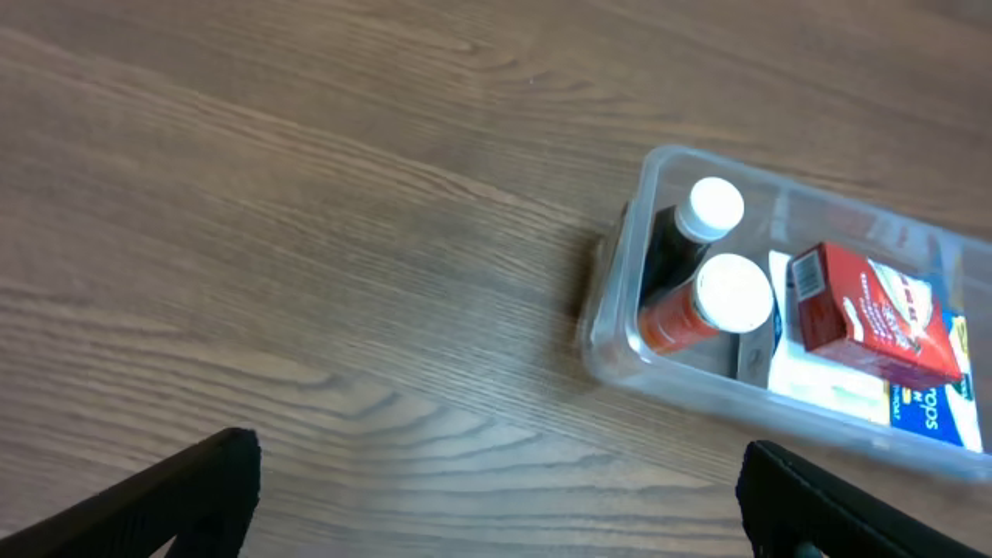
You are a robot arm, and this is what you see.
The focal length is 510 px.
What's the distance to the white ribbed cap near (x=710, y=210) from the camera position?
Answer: The white ribbed cap near (x=710, y=210) is at a depth of 10.0 inches.
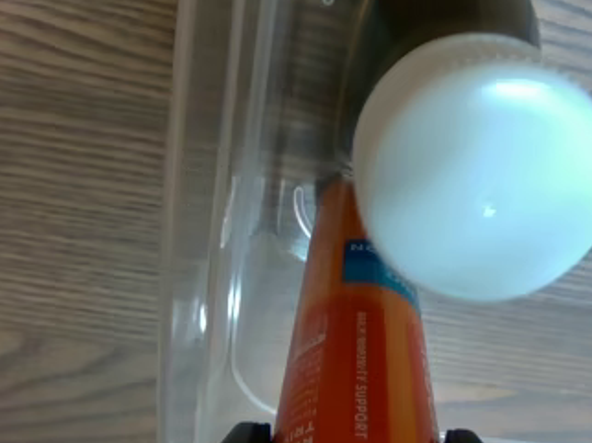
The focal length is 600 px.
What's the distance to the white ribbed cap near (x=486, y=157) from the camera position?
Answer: The white ribbed cap near (x=486, y=157) is at a depth of 2.4 inches.
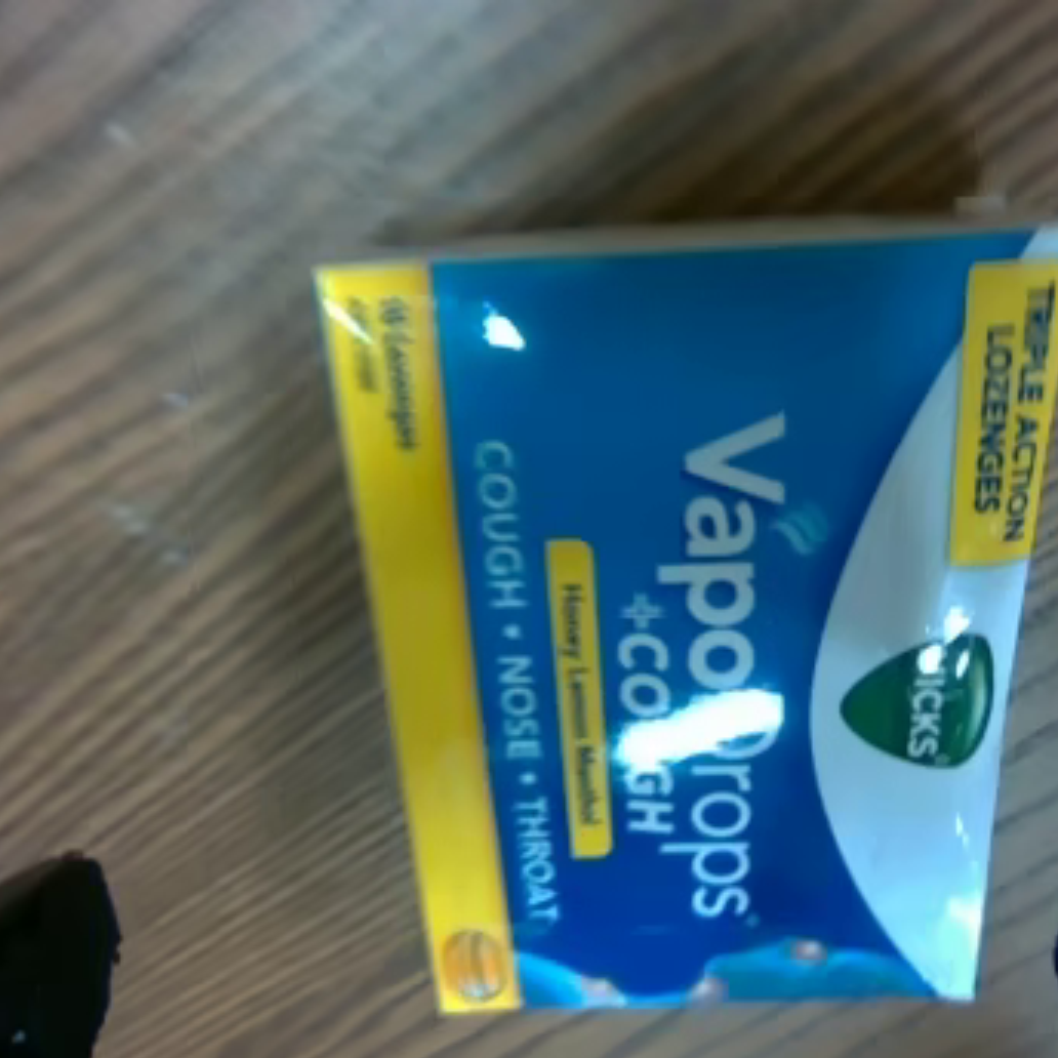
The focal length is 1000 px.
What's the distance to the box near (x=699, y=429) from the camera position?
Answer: The box near (x=699, y=429) is at a depth of 4.3 inches.
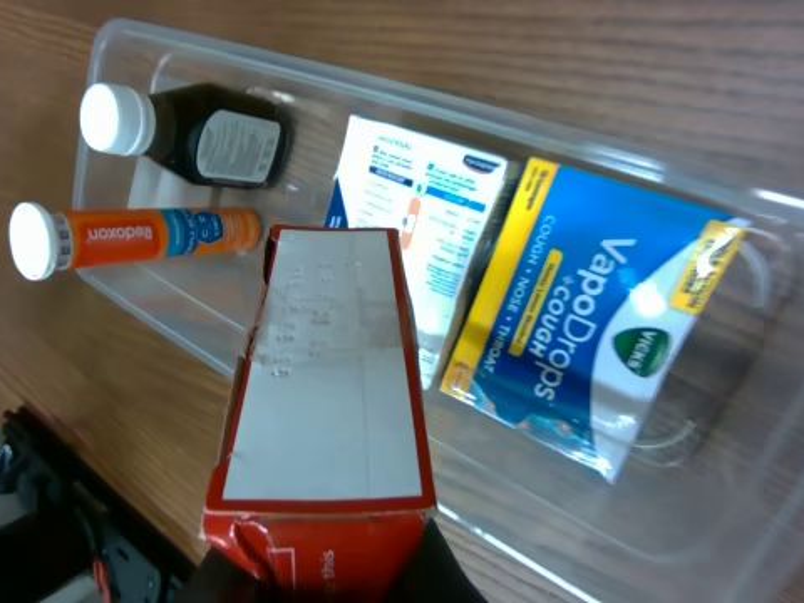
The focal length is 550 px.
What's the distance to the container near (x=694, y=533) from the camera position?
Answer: The container near (x=694, y=533) is at a depth of 9.2 inches.
